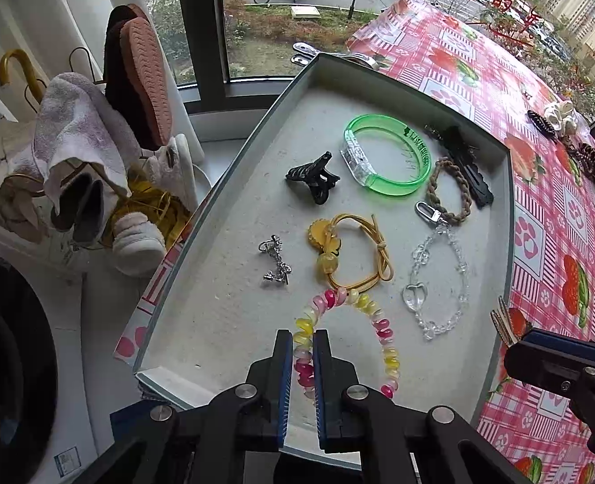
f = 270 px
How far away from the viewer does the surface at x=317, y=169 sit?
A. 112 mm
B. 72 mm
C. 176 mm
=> C
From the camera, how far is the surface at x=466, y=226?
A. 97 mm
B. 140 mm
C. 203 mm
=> C
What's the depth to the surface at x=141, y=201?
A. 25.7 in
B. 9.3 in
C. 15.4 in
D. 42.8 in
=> A
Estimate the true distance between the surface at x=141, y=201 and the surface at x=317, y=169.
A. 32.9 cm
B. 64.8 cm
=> B
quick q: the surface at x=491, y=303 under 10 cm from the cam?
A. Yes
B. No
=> B
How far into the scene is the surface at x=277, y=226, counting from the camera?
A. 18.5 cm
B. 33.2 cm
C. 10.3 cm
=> A
